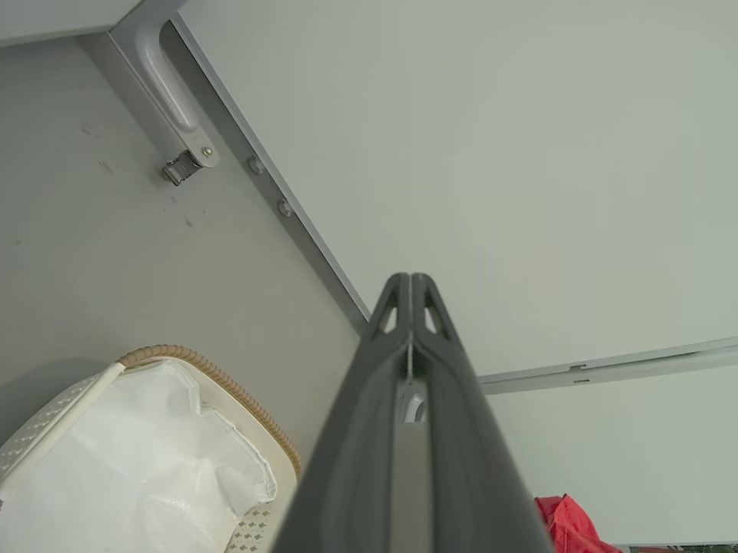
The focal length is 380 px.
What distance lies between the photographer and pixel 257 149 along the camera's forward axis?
682 mm

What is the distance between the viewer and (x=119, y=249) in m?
0.510

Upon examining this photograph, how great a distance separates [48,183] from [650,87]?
767 mm

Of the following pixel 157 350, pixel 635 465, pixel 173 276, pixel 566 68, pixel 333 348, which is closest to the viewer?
pixel 157 350

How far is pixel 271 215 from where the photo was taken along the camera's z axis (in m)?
0.782

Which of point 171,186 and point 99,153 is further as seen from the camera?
point 171,186

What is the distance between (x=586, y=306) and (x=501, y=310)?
16.3 cm

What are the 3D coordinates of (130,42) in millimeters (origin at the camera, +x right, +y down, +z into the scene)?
(-299, -294, 474)

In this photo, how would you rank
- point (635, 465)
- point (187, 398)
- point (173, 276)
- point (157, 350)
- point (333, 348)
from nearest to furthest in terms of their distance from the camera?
point (157, 350) < point (187, 398) < point (173, 276) < point (333, 348) < point (635, 465)

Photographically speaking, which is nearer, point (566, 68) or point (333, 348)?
point (566, 68)

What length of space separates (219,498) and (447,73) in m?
0.648

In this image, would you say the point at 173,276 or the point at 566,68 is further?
the point at 173,276

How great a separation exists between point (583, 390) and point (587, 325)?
220 millimetres

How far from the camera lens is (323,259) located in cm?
89.6

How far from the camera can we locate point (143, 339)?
51.1cm

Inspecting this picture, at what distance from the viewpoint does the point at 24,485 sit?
313mm

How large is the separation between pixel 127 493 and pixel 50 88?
1.598 ft

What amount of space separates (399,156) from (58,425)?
535 mm

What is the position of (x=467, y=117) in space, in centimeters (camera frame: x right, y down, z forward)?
(15.2, -24.2, 55.3)

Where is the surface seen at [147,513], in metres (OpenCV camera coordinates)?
(-0.236, 0.254, 0.417)

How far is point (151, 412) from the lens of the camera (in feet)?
1.399

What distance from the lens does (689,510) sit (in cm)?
107.1

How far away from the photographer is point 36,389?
1.323ft
